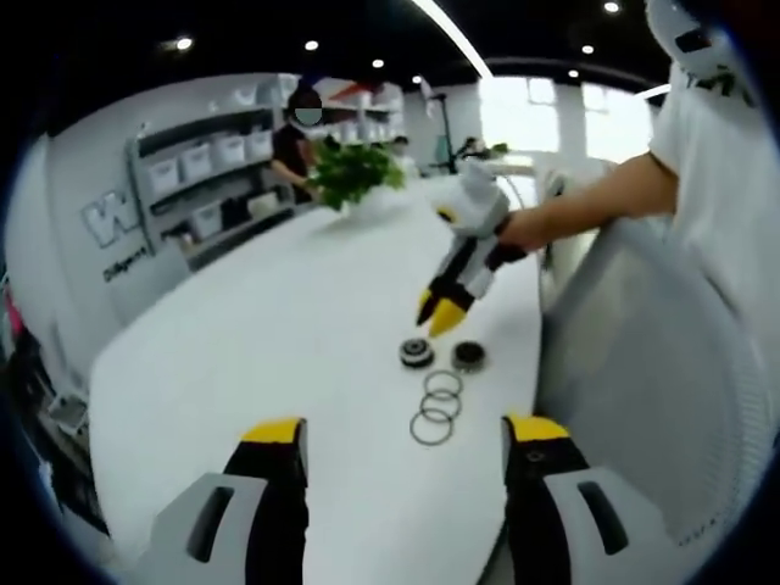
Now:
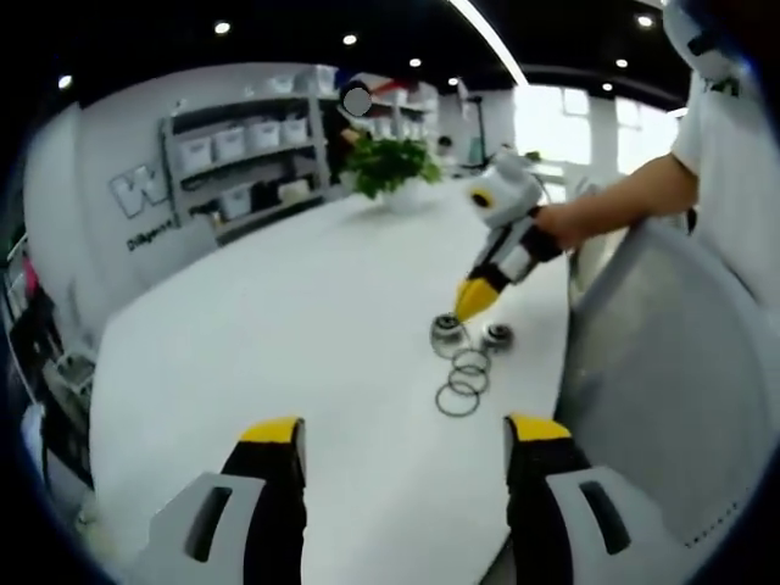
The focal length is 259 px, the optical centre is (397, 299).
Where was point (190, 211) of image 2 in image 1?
[162, 235]
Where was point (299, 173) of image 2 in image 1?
[267, 186]
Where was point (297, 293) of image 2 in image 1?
[269, 320]
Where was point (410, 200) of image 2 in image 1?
[376, 208]
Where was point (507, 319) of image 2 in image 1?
[476, 335]
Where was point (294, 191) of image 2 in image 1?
[263, 205]
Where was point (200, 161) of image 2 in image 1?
[168, 183]
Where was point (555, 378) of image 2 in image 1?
[529, 392]
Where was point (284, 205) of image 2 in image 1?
[254, 220]
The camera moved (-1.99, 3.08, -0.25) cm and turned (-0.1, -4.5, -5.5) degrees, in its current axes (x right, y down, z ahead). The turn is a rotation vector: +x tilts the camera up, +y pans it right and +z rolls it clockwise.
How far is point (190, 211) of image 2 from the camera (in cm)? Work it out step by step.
Same point in image 1: (162, 235)
Lens distortion: too large to triangulate
Estimated depth ≈ 176.0 cm
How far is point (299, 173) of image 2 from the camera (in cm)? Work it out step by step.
Same point in image 1: (267, 186)
Lens distortion: too large to triangulate
Estimated depth ≈ 259.3 cm
